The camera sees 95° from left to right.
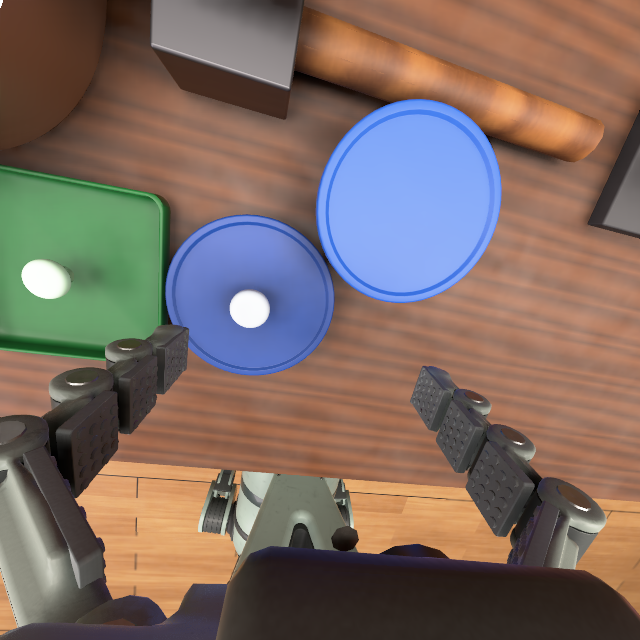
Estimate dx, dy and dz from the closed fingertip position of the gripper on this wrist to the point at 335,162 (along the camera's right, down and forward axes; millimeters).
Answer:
(15, -111, 14)

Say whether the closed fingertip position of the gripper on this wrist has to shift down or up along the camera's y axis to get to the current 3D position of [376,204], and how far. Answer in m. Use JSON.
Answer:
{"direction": "up", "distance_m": 0.092}

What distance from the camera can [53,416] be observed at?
74 mm

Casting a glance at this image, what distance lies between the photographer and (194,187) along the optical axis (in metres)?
0.212

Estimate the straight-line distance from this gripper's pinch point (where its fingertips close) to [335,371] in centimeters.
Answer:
12.9

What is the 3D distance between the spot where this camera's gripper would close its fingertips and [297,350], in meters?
0.097

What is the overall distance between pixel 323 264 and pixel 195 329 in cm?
11.2

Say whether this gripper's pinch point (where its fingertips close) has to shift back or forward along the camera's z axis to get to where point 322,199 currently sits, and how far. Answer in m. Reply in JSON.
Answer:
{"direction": "forward", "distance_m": 0.020}

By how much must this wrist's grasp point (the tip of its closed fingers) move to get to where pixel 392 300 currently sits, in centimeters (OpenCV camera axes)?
(5.4, -3.6, 4.4)

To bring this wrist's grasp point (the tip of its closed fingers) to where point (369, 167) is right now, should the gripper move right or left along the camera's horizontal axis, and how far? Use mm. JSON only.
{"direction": "right", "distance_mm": 35}

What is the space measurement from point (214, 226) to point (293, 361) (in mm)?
120

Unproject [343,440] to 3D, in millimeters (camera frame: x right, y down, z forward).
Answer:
(24, 124, 299)

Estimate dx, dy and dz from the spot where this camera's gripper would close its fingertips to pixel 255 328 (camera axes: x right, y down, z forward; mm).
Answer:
(-45, -17, 86)

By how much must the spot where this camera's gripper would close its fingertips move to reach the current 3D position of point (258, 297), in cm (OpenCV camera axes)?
(-3.6, -3.9, 5.5)

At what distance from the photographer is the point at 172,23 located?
14.0 centimetres

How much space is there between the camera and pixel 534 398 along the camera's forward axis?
30.8 centimetres

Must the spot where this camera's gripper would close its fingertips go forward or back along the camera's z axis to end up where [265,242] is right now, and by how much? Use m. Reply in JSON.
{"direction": "forward", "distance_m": 0.066}

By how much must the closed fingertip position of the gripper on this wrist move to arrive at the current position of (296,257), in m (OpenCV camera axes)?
(-0.011, -0.071, 0.072)

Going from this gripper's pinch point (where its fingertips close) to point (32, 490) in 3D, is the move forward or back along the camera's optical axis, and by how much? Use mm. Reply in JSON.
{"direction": "back", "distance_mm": 92}

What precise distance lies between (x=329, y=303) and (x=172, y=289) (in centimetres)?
11.8
